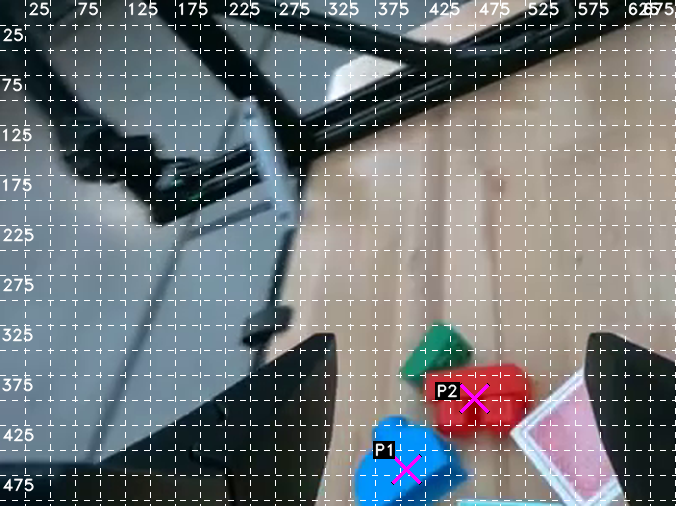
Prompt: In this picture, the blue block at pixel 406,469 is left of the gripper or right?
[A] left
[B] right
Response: A

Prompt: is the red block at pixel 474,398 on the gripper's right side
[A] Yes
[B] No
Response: A

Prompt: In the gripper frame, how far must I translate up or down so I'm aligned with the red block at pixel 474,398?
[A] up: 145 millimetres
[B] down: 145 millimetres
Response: B

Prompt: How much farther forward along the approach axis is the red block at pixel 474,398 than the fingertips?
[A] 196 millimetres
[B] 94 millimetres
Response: A

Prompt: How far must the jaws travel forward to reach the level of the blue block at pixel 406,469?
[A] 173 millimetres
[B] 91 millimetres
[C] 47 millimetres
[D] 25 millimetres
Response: A

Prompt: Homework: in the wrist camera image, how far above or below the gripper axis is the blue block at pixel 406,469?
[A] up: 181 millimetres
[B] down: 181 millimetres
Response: B

